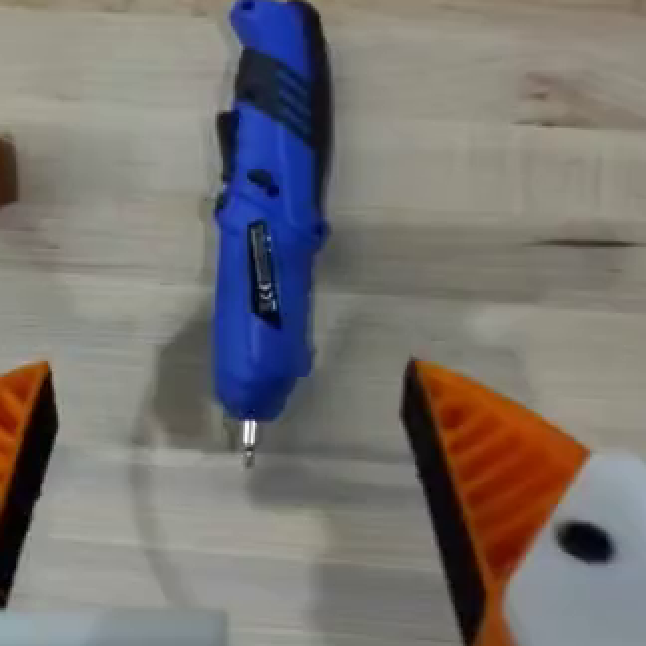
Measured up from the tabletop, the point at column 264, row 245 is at 0.042 meters.
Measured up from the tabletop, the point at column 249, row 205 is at 0.040 meters.
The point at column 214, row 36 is 0.000 meters above the tabletop.
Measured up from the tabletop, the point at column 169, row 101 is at 0.000 meters.
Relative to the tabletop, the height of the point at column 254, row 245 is 0.042 meters.
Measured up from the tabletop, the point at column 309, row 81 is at 0.034 meters.
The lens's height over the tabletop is 0.386 meters.
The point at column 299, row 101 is 0.036 meters above the tabletop.
